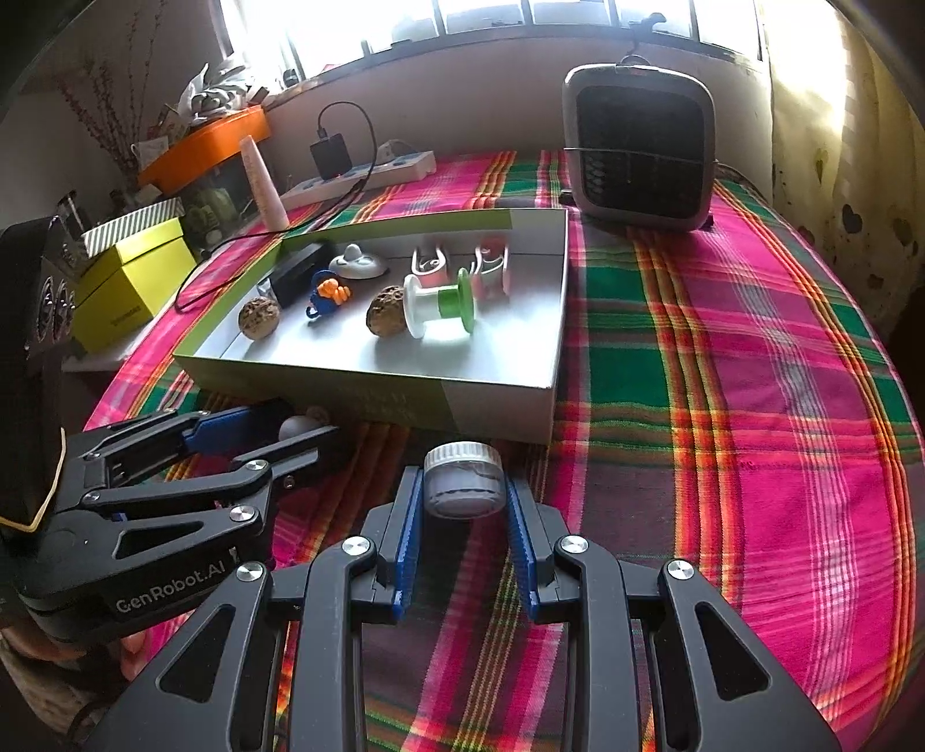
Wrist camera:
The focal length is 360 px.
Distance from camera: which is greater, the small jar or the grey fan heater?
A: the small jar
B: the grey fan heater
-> B
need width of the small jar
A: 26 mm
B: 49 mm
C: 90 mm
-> A
